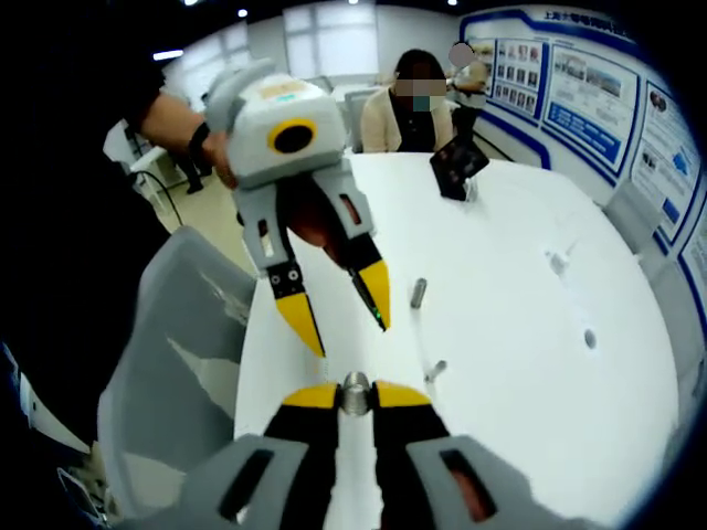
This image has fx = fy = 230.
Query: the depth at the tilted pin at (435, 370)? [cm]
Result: 22.6
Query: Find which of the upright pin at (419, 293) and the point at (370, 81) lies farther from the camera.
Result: point at (370, 81)
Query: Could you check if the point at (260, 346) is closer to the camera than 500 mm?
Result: yep
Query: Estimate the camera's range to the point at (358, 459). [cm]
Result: 20.3
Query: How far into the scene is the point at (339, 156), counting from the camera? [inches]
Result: 5.7
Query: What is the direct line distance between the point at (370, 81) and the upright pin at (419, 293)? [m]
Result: 4.398
